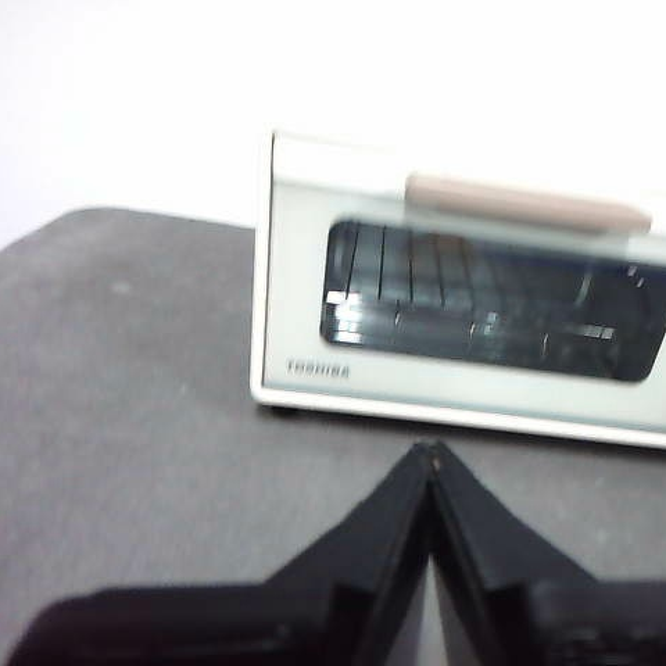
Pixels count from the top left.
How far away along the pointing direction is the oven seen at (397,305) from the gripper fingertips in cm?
26.9
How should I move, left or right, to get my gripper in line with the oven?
left
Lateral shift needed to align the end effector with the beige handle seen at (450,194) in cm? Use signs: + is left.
-1.1
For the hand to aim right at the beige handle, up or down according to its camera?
up
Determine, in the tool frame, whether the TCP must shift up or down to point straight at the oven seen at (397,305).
down
